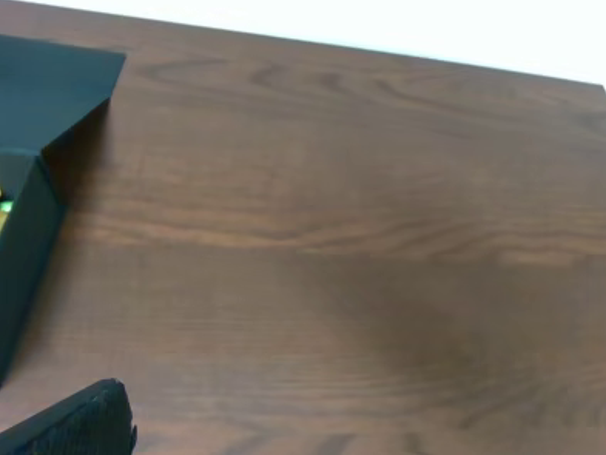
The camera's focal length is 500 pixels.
Question: what depth is pixel (68, 204) at
(Unit: inches) Just the number.
Answer: 20.7

Question: Let me know whether pixel (273, 185) is farther from the camera than 10 inches. Reply YES or NO.
Answer: YES

Question: What's the as-the-crow-flies distance from pixel (77, 446) to pixel (10, 372) (inches)? Just the number.
Answer: 16.0

